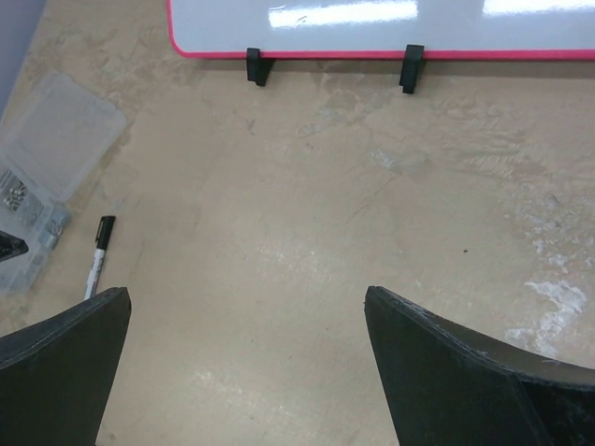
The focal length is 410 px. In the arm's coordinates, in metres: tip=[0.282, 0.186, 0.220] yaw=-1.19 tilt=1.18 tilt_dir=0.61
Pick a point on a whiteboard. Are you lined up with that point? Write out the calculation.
Whiteboard: pixel (298, 27)
Spot straight below the gripper: (372, 329)
Offset right in the picture ~ -0.027 m
Offset up in the picture ~ 0.261 m
Picture right, in the arm's axes = (cos(yaw), sin(yaw)) = (cos(-1.19), sin(-1.19)) = (0.372, -0.928)
Picture up, in the arm's axes = (-sin(yaw), cos(yaw)) = (0.928, 0.372)
Move = offset right * picture right + offset up * picture up = -0.027 * (0.372, -0.928) + 0.261 * (0.928, 0.372) = (0.232, 0.122) m
Target = tip + move = (0.282, 0.186) + (0.232, 0.122) = (0.514, 0.308) m
Distance to move = sqrt(0.232**2 + 0.122**2) = 0.262 m
Lined up (within 0.02 m)? 0.262 >= 0.02, so no
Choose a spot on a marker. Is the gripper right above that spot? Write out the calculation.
Marker: pixel (106, 225)
Spot straight below the gripper: (372, 329)
Offset right in the picture ~ -0.292 m
Offset up in the picture ~ 0.127 m
Picture right, in the arm's axes = (cos(yaw), sin(yaw)) = (cos(-1.19), sin(-1.19)) = (0.372, -0.928)
Picture up, in the arm's axes = (-sin(yaw), cos(yaw)) = (0.928, 0.372)
Move = offset right * picture right + offset up * picture up = -0.292 * (0.372, -0.928) + 0.127 * (0.928, 0.372) = (0.009, 0.318) m
Target = tip + move = (0.282, 0.186) + (0.009, 0.318) = (0.291, 0.504) m
Distance to move = sqrt(0.009**2 + 0.318**2) = 0.318 m
Lined up (within 0.02 m)? 0.318 >= 0.02, so no
